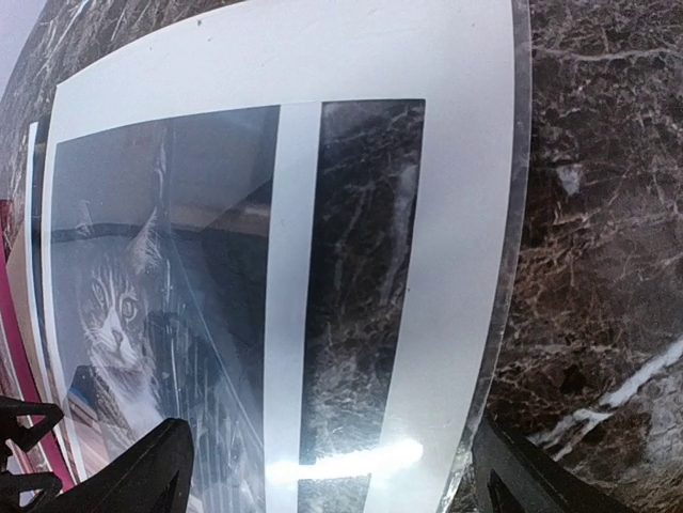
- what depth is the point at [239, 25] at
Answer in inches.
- About 4.9 inches.
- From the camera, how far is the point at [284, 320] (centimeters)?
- About 12.2 centimeters.
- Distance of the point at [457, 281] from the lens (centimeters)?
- About 9.7 centimeters.
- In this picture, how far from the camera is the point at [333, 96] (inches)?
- About 4.3 inches.
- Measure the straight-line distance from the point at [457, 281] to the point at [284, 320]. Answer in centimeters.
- About 5.8 centimeters.
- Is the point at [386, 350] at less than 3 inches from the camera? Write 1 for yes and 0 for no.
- 0
